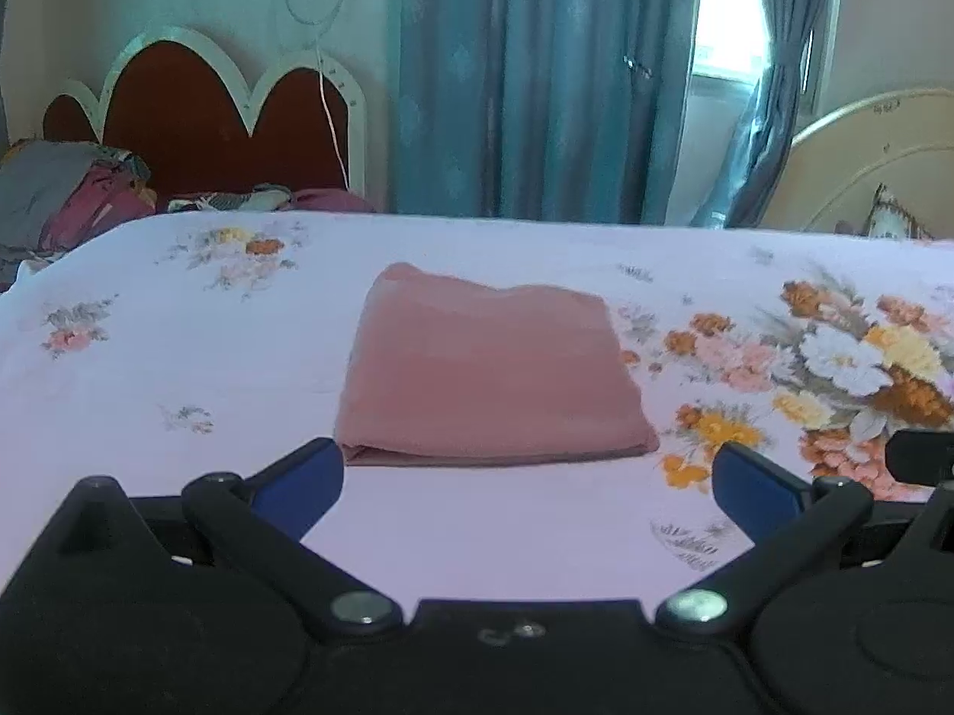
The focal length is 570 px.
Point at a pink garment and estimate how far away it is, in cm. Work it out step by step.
Location: (491, 373)
Edge pixels: (348, 363), (628, 368)
Size in the image = √((628 - 348)² + (368 - 363)²) = 280 px
Real size ≈ 25.3 cm
Distance = focal length × real size / size in the image = 570 × 25.3 / 280 = 51.5 cm
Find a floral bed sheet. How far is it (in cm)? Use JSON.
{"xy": [163, 342], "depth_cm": 50.3}
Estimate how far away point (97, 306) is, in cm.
54.0
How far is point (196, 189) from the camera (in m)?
1.650
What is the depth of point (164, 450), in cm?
37.1
